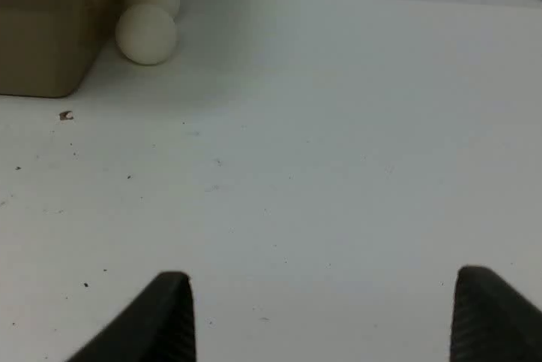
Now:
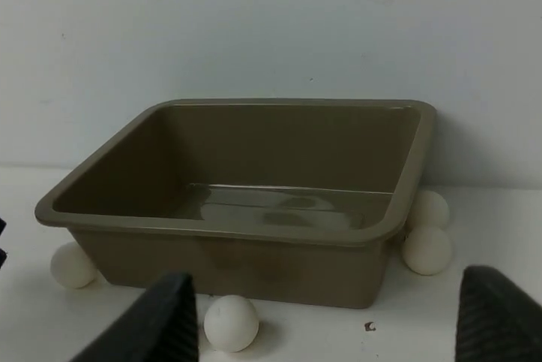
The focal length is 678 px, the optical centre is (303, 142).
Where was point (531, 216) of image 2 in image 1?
[272, 14]
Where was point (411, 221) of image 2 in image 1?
[132, 5]
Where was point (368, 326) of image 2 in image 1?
[64, 115]
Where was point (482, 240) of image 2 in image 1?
[215, 34]
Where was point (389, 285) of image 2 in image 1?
[98, 74]
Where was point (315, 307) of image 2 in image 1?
out of view
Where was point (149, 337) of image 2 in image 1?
on the gripper
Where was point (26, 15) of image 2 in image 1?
out of view
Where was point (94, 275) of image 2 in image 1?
out of view
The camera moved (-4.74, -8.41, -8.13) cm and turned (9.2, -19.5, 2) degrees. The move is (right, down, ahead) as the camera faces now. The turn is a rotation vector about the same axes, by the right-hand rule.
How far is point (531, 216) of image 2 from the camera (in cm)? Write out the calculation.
Match in image 1: (272, 14)
Lens distortion: small
With the camera's turn undone = (272, 14) rotated by (-9.2, 19.5, -2) degrees = (505, 119)
Disparity in y = 119 - 216 = -97 px
Pixels from centre = 119 - 142 = -23 px
Depth = (focal length * move down - pixels from centre * move ahead) / disparity = (678 * (-8.41) - (-23) * (-8.13)) / (-97) = (-5701.98 - 186.99) / (-97) = -5888.97 / (-97) = 60.7 cm
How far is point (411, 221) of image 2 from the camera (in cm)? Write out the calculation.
Match in image 1: (132, 5)
Lens distortion: small
With the camera's turn undone = (132, 5) rotated by (-9.2, 19.5, -2) degrees = (365, 121)
Disparity in y = 121 - 221 = -100 px
Pixels from centre = 121 - 142 = -21 px
Depth = (focal length * move down - pixels from centre * move ahead) / disparity = (678 * (-8.41) - (-21) * (-8.13)) / (-100) = (-5701.98 - 170.73) / (-100) = -5872.71 / (-100) = 58.7 cm
